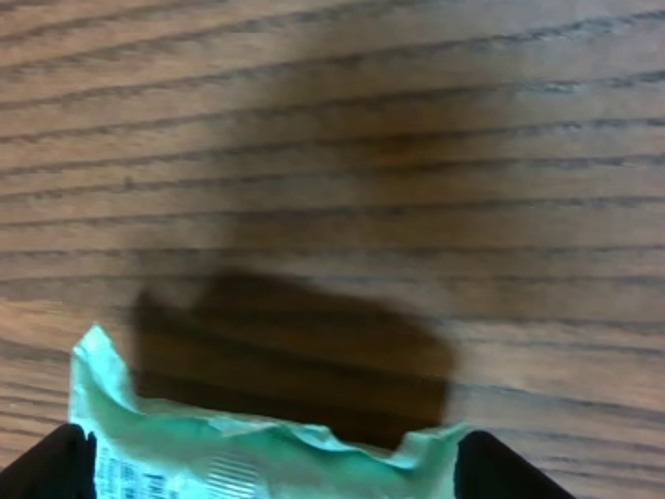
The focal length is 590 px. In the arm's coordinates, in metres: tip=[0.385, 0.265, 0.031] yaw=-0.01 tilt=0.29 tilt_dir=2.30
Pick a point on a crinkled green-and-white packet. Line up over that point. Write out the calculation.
Crinkled green-and-white packet: pixel (236, 494)
Spot straight below the gripper: (306, 413)
Offset right in the picture ≈ -0.011 m
Offset up in the picture ≈ -0.011 m
Picture right, in the arm's axes = (cos(yaw), sin(yaw)) = (cos(-0.01), sin(-0.01)) = (1.000, -0.010)
Picture up, in the arm's axes = (-sin(yaw), cos(yaw)) = (0.010, 1.000)
Move = offset right * picture right + offset up * picture up = -0.011 * (1.000, -0.010) + (-0.011) * (0.010, 1.000) = (-0.011, -0.011) m
New position = tip + move = (0.385, 0.265) + (-0.011, -0.011) = (0.374, 0.254) m
Distance to move = sqrt((-0.011)^2 + (-0.011)^2) = 0.016 m
Lined up already (within 0.02 m)? 0.016 < 0.02, so yes
